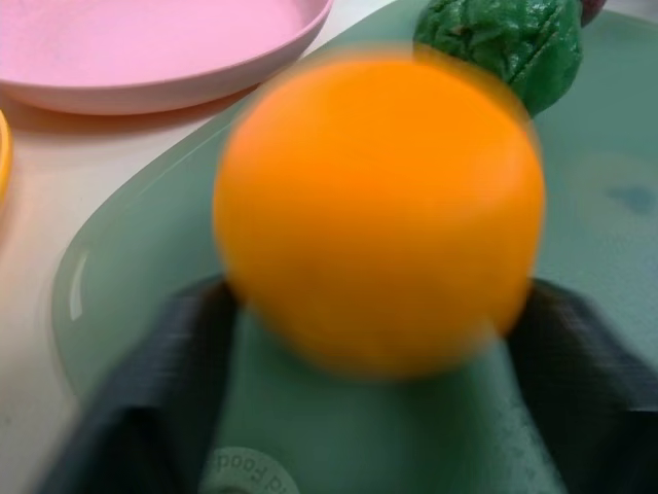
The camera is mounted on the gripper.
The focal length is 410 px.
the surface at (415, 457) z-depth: 93 millimetres
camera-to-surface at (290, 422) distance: 96 millimetres
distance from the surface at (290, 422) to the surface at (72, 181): 127 millimetres
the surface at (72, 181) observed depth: 155 millimetres
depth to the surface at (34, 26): 219 millimetres
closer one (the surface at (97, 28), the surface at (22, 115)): the surface at (22, 115)
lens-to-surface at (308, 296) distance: 69 millimetres
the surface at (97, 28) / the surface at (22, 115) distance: 79 millimetres
